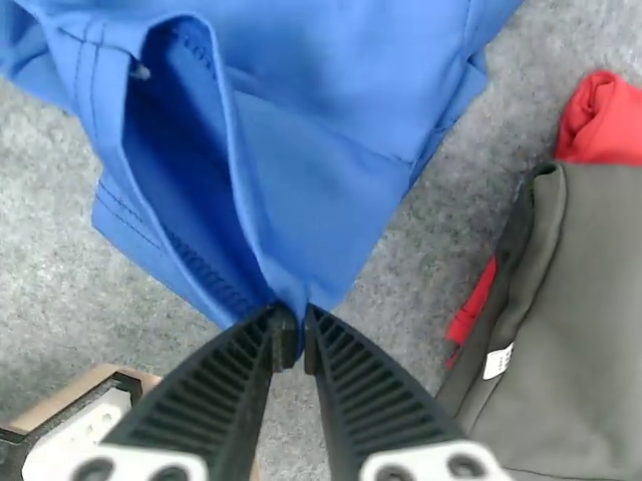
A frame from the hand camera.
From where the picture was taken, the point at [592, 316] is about 7 in away.
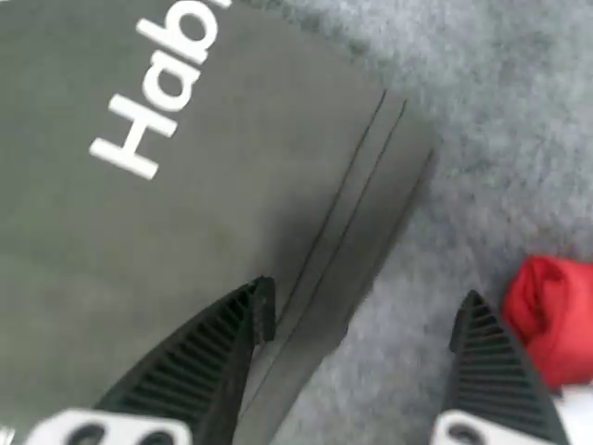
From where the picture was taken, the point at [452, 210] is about 6 in away.
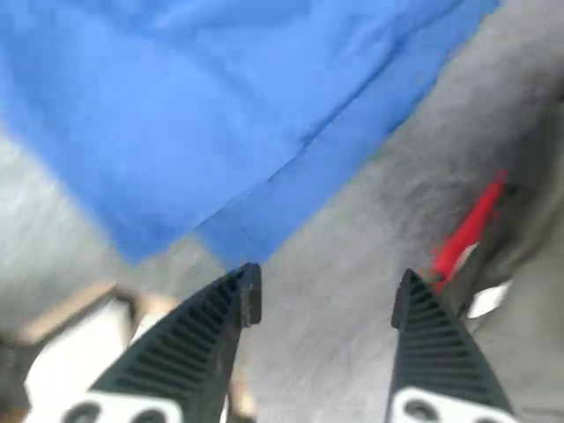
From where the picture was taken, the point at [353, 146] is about 8 in away.
